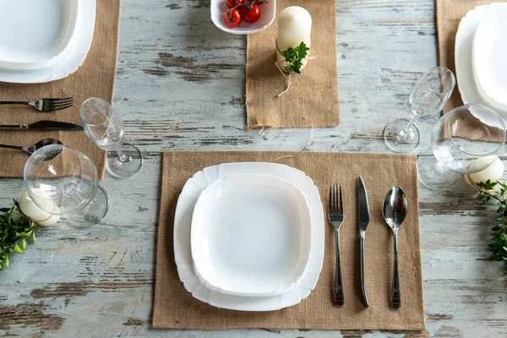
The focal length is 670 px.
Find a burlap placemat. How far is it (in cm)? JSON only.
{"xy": [320, 298], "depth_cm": 107.4}
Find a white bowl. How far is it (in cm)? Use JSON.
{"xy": [251, 236], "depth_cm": 108.6}
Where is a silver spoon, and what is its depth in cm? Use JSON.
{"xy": [395, 222], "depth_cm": 109.6}
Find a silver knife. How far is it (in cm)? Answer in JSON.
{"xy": [362, 232], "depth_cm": 109.1}
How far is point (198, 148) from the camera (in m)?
1.144
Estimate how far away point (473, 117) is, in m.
1.083
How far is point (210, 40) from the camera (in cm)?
119.6
